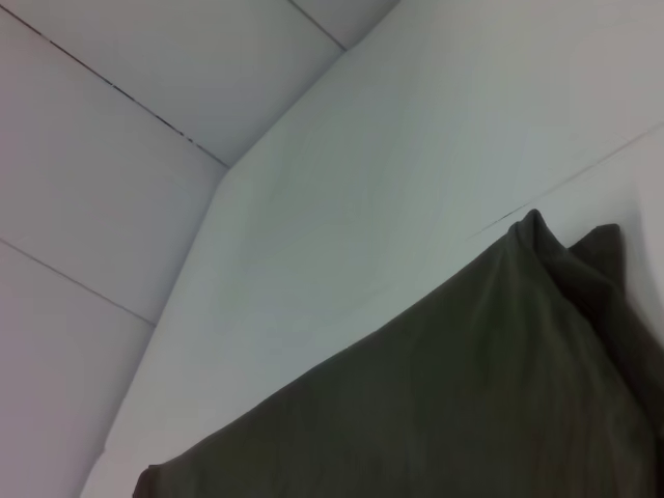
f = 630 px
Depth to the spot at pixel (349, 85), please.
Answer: 894 mm
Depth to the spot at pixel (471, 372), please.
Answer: 340 mm
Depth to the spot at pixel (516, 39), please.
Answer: 543 mm
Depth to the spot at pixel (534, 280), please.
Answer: 301 mm
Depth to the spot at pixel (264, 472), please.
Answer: 474 mm
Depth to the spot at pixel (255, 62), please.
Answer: 1071 mm
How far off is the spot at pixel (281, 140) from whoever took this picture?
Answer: 1046 mm
